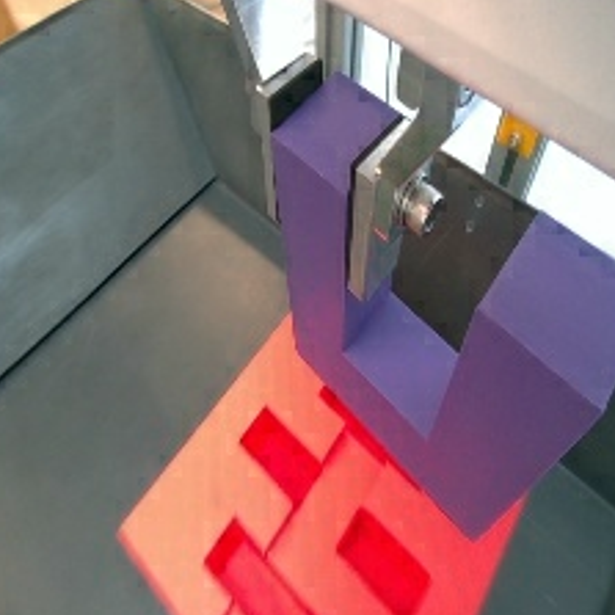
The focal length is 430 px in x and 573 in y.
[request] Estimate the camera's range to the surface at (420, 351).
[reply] Estimated at 172 millimetres.
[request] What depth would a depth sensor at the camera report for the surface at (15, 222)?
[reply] It's 455 millimetres away.
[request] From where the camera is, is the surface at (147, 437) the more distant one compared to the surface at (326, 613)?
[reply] yep
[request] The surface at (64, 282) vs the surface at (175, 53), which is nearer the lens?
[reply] The surface at (64, 282) is closest.
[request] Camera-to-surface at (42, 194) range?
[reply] Maybe 470 millimetres.
